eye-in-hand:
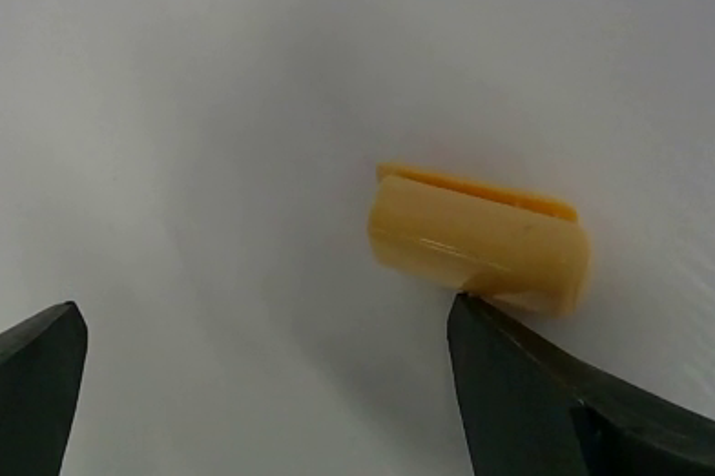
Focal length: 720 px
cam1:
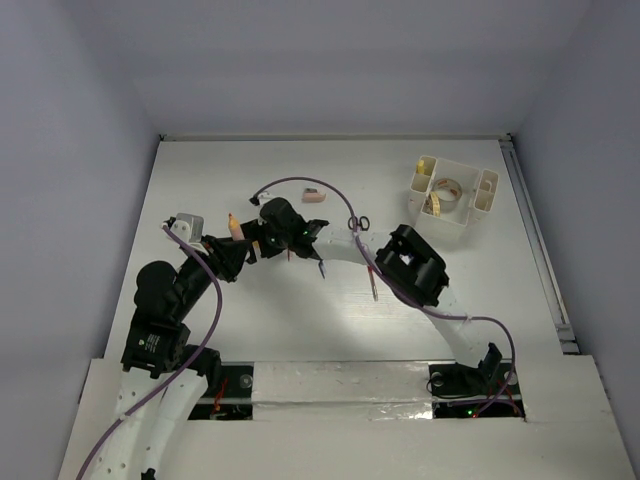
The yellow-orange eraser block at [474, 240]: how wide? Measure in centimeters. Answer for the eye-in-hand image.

2.2 centimeters

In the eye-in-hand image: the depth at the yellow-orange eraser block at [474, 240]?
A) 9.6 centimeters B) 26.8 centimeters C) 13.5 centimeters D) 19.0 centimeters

C

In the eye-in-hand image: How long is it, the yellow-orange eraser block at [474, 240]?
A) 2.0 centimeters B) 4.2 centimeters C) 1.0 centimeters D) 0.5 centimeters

B

